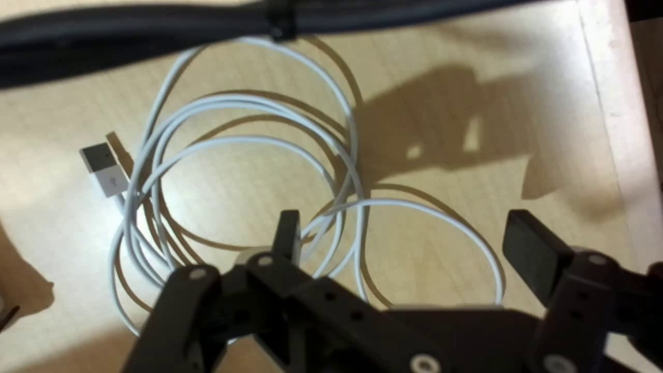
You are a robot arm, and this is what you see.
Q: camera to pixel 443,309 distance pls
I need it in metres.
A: 0.099 m
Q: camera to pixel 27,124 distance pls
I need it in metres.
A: 0.184 m
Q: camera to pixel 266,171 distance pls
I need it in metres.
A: 0.190 m
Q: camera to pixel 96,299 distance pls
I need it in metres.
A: 0.211 m
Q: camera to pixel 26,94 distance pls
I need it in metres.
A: 0.180 m
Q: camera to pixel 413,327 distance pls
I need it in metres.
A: 0.087 m
